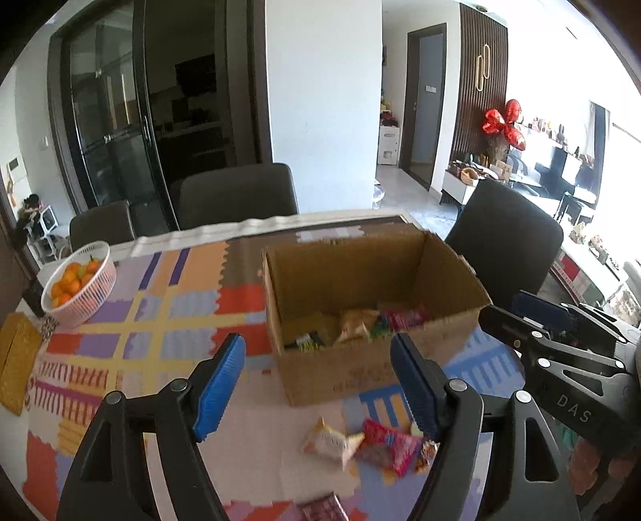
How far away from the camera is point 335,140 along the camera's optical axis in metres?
1.222

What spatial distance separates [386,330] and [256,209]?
557 millimetres

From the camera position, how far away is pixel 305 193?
1406mm

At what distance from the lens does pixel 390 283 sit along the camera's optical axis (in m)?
0.375

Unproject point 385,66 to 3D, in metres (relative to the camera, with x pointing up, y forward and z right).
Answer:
(3.287, 2.786, 1.079)

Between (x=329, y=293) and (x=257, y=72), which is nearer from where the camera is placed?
(x=329, y=293)

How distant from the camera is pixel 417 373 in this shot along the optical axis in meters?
0.083

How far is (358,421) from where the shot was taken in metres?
0.273

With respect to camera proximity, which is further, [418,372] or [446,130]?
[446,130]

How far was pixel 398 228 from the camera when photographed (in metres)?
0.612

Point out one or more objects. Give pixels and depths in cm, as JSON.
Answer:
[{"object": "open cardboard box", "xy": [373, 321], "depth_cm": 35.2}, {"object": "multicoloured patchwork mat", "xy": [160, 317], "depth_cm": 39.6}]

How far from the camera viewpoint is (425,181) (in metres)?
2.827

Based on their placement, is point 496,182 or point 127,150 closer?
point 496,182

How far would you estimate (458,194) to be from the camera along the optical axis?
6.680ft

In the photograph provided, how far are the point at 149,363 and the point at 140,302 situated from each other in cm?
16.5

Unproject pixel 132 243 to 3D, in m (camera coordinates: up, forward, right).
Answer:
(0.091, 0.597, -0.570)

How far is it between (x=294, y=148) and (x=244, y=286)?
1.034 meters

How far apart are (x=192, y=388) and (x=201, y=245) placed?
1.837 feet
